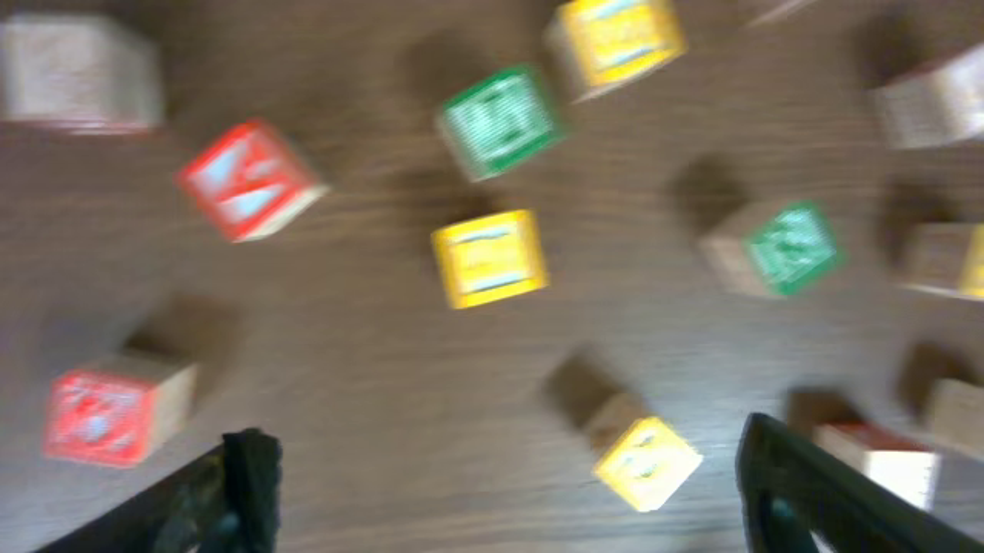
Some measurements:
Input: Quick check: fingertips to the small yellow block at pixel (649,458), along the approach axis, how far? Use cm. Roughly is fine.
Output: 8
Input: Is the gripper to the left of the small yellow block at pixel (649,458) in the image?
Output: yes
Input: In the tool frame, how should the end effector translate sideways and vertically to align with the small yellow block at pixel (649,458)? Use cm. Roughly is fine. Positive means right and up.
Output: 6, -8
